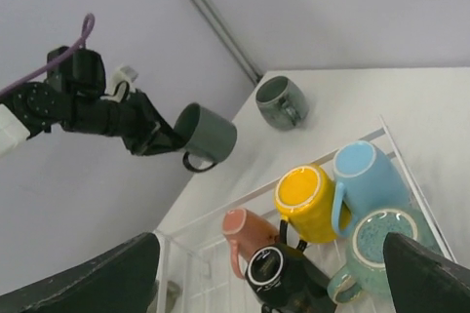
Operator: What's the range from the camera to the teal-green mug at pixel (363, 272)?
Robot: 40.2 centimeters
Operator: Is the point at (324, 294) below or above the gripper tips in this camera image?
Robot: below
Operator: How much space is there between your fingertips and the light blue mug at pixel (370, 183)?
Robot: 33.0 centimeters
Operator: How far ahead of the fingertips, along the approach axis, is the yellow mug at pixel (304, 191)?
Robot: 24.0 centimeters
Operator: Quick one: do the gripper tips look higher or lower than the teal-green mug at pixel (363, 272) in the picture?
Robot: higher
